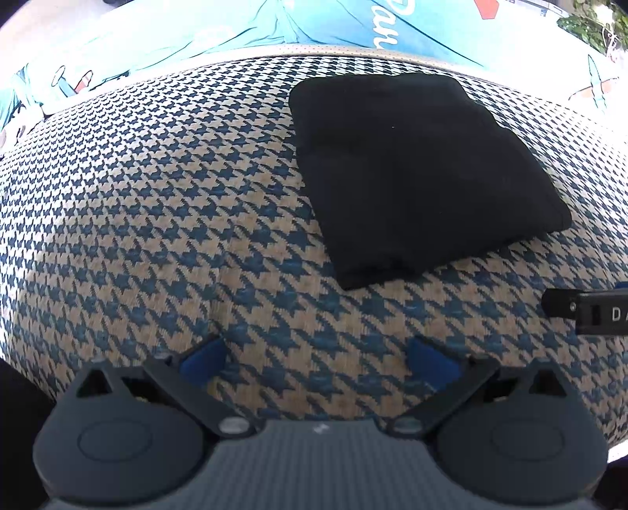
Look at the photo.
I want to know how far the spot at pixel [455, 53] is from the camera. 35.2 centimeters.
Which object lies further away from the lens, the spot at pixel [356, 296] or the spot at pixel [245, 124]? The spot at pixel [245, 124].
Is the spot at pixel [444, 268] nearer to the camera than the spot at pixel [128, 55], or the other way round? The spot at pixel [444, 268].
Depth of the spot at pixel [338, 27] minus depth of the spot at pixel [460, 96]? 11.4 centimeters.
